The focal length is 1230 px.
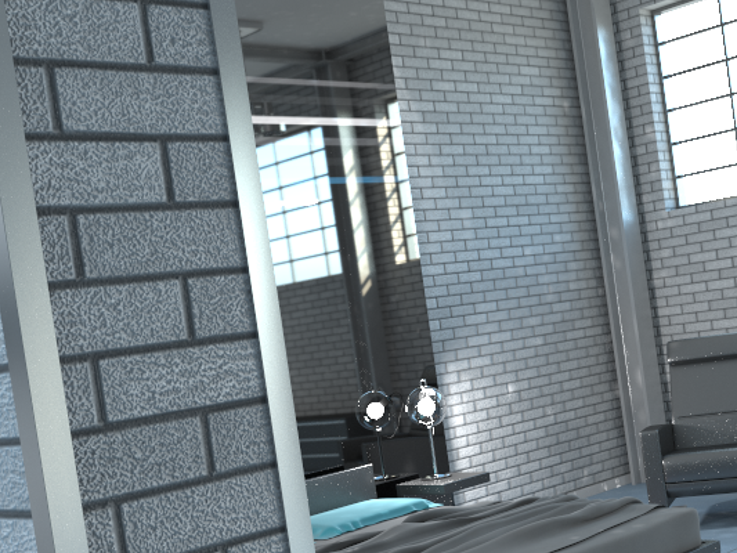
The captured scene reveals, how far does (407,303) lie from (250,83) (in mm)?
1653

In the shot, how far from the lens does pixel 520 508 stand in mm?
5765

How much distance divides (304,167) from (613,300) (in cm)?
305

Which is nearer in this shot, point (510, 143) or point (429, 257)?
point (429, 257)

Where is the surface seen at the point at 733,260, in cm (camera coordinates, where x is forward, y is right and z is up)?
(871, 261, 11)

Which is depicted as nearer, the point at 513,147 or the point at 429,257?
the point at 429,257

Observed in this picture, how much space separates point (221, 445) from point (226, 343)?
11 centimetres

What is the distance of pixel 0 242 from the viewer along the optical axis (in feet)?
3.84

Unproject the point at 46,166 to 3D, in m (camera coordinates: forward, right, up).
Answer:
(1.21, -0.31, 0.10)

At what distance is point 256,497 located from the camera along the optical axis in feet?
4.33

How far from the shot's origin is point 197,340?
129cm

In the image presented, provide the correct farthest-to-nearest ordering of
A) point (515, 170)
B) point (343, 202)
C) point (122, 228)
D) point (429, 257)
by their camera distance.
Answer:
point (515, 170) → point (429, 257) → point (343, 202) → point (122, 228)

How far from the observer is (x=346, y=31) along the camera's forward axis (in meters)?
7.59

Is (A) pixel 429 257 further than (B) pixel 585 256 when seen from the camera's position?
No

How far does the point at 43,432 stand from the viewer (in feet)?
3.80

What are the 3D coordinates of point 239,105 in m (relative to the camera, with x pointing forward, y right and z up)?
(1.37, -0.14, 0.19)

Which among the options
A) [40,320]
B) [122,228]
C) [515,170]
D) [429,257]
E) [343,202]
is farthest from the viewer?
[515,170]

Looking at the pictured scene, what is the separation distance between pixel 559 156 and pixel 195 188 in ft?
26.2

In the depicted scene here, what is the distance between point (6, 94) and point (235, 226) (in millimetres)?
282

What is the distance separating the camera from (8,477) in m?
1.21

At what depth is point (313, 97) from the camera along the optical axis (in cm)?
733

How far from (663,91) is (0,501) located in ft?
28.1

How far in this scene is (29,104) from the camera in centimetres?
120
